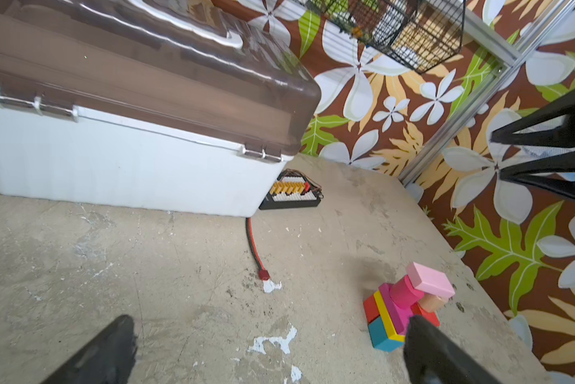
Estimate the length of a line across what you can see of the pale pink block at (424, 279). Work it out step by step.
True size ≈ 6.6 cm
Edge pixels: (407, 273), (453, 289)
Size in pixels = √((453 - 407)² + (289 - 273)²) = 49 px
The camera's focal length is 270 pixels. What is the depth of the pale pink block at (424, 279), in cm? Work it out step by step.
Depth = focal length · true size / size in pixels = 270 · 6.6 / 49 = 36.4 cm
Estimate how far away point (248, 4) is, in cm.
48.0
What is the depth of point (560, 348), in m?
0.55
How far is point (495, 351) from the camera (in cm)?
48.1
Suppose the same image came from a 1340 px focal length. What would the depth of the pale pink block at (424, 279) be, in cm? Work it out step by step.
Depth = focal length · true size / size in pixels = 1340 · 6.6 / 49 = 180.5 cm
